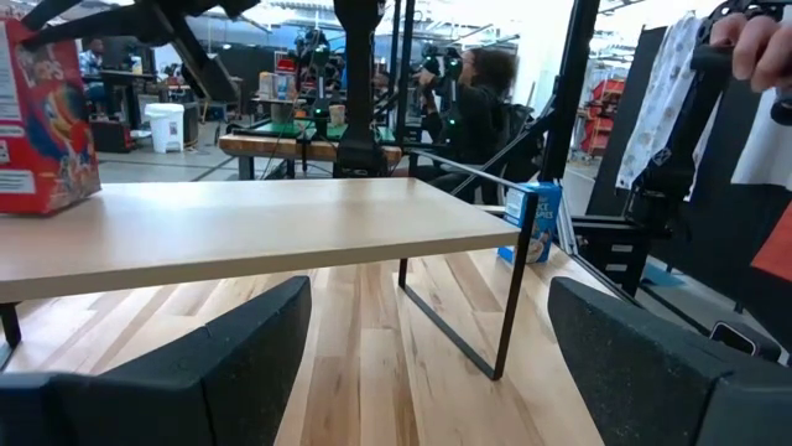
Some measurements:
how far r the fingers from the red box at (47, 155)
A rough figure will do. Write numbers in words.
three hundred thirteen millimetres
